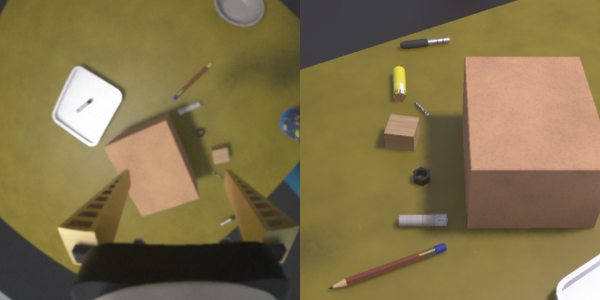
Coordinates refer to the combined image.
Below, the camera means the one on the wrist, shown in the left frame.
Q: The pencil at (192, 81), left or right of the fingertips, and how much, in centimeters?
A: 3.1 cm right.
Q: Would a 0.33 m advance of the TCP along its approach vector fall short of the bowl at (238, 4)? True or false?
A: False.
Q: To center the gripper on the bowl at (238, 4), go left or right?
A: Right.
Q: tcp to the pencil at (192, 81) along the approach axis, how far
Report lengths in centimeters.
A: Approximately 24.2 cm.
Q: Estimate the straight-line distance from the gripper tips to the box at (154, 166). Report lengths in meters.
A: Approximately 0.182 m.
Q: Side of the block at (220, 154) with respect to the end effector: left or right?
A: Right.
